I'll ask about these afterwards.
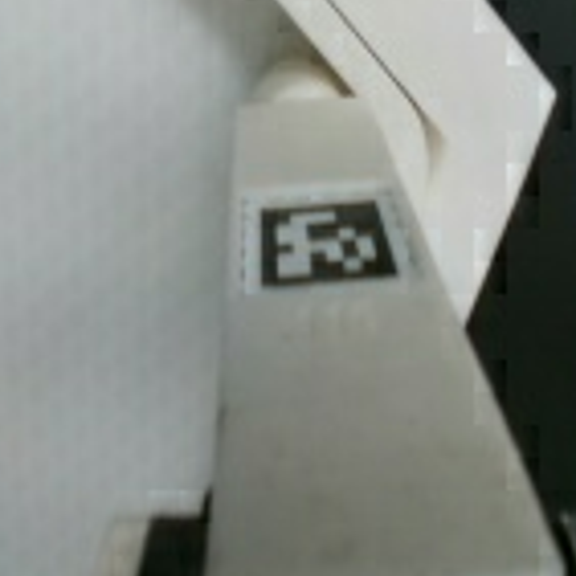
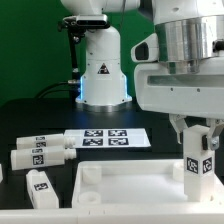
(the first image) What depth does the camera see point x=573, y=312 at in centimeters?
That's 20.0 centimeters.
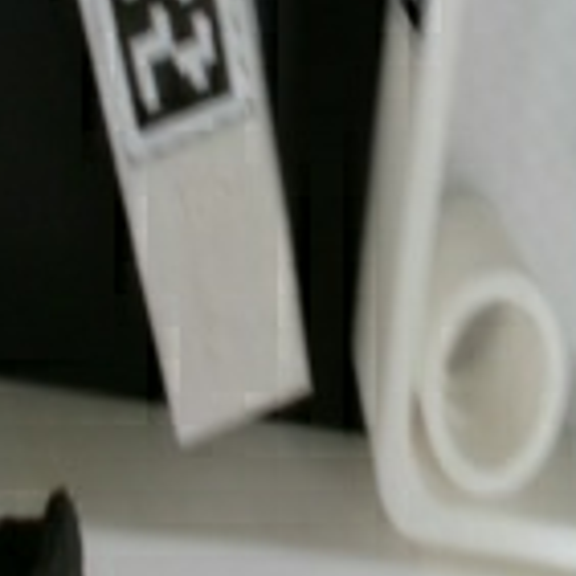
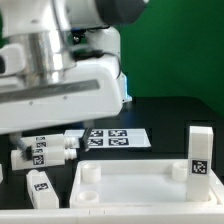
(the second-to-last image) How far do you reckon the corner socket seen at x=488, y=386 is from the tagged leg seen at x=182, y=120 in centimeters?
8.8 centimeters or so.
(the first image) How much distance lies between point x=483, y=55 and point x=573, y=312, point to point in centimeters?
Estimated: 7.1 centimeters.
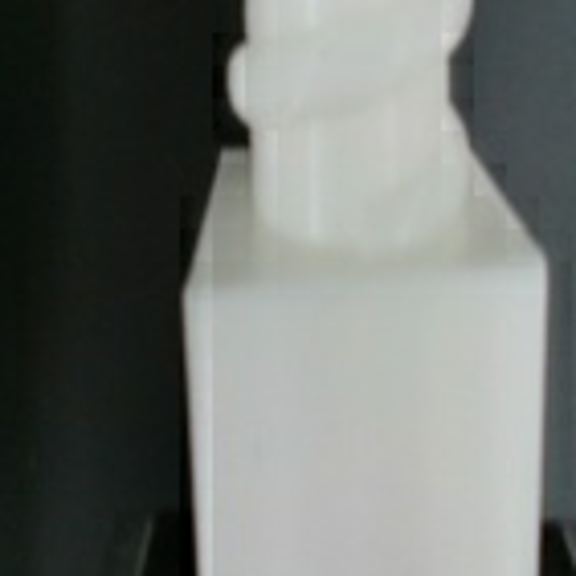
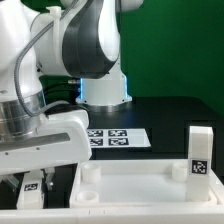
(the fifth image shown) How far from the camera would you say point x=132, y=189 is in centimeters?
It's 10.8 centimeters away.
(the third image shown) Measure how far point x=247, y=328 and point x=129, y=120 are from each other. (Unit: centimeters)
About 3.6 centimeters apart.
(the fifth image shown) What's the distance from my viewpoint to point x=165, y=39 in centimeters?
It's 10.4 centimeters away.
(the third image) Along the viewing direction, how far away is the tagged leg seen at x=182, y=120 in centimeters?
Roughly 13.0 centimeters from the viewpoint.
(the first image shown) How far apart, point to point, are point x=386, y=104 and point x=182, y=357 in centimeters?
It comes to 7.5 centimeters.
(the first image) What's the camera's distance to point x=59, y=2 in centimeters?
Around 16.8 centimeters.
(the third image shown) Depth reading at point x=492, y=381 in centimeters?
16.6 centimeters from the camera.
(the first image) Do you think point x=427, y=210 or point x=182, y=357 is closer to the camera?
It looks like point x=427, y=210 is nearer.
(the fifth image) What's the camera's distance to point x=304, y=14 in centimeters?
Maybe 9.3 centimeters.
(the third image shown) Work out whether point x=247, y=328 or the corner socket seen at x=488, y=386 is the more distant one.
The corner socket seen at x=488, y=386 sits farther back.
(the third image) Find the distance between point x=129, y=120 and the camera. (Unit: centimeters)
Its depth is about 12.9 centimeters.
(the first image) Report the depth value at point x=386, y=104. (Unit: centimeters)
I'd say 15.3 centimeters.
